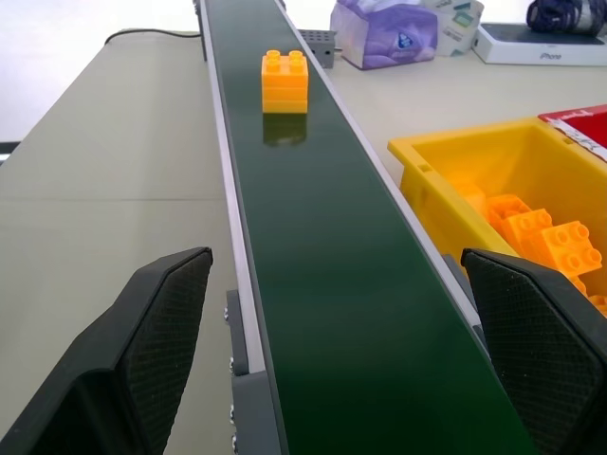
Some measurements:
The spot at pixel column 369, row 85 lies at roughly 45.6 centimetres from the camera.
The distance from the camera to the spot at pixel column 487, row 319 is 9.1 centimetres.
The spot at pixel column 242, row 183 is at a depth of 19.2 centimetres.
Seen from the camera, of the spot at pixel column 363, row 56 and the spot at pixel column 98, row 338 the further one is the spot at pixel column 363, row 56.
The distance from the camera to the spot at pixel column 360, row 322 is 13.8 centimetres.
The z-distance from the camera to the spot at pixel column 538, row 31 is 54.4 centimetres.
